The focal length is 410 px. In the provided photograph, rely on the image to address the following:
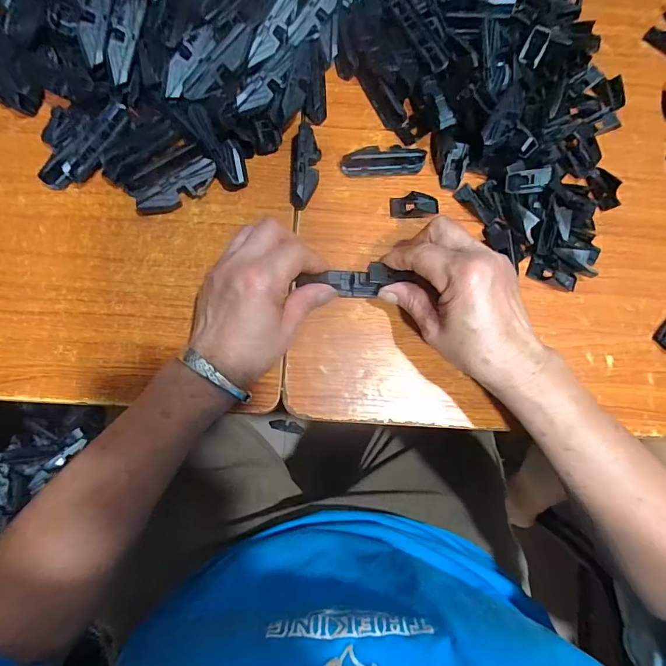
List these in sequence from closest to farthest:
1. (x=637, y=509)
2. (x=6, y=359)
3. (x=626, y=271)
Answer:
(x=637, y=509), (x=6, y=359), (x=626, y=271)

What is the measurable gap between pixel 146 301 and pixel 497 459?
1.392ft

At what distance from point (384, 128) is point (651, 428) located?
351mm

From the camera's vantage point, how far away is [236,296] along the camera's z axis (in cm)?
26.9

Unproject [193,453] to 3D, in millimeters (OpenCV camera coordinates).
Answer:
(-149, 129, 436)

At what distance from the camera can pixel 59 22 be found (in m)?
0.335

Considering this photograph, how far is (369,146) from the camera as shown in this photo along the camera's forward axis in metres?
0.366

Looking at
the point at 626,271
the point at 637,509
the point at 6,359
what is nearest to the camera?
the point at 637,509

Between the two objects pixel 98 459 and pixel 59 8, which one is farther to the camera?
pixel 59 8

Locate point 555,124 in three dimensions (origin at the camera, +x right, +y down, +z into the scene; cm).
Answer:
(20.4, -19.1, 37.5)

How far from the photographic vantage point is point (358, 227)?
0.359 m

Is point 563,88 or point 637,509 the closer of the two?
point 637,509

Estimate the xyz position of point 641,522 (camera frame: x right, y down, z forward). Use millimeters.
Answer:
(191, 117, 252)

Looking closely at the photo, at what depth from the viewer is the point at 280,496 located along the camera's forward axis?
19.05 inches

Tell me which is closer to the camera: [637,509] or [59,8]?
[637,509]

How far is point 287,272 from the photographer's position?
28.3 centimetres

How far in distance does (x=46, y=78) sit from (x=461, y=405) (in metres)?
0.445

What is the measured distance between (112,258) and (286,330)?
17.2 cm

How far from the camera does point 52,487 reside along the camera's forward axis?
257 millimetres

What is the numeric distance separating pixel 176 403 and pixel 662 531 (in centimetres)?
31.3

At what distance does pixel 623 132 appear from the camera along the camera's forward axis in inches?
15.59

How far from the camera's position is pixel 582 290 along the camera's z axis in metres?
0.361

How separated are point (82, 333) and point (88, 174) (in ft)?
0.448
